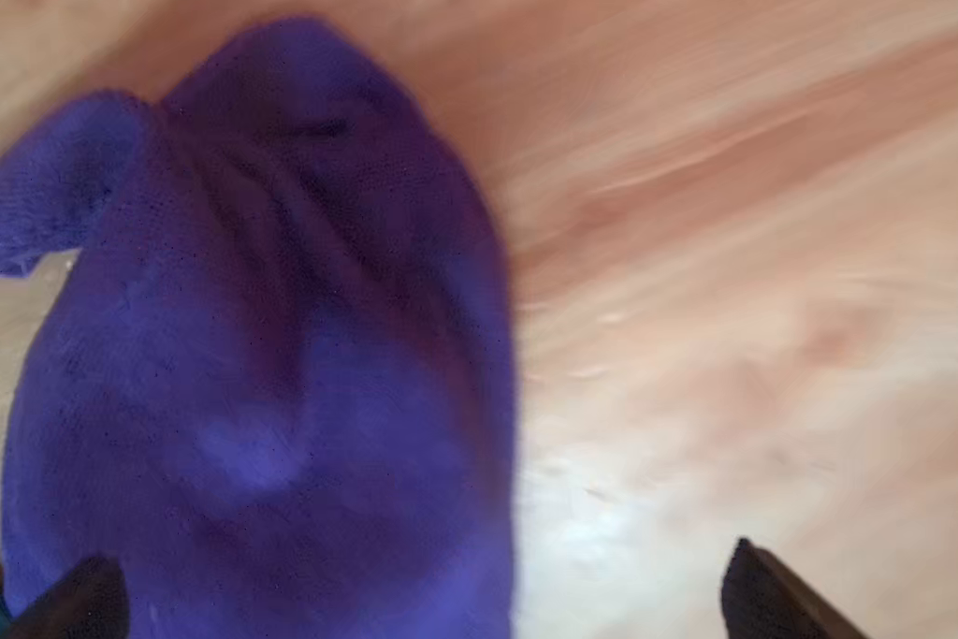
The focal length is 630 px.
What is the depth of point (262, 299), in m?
0.137
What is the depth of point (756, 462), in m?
0.169
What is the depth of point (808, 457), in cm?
16.9
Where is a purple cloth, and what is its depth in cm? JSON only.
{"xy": [263, 412], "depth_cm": 13.3}
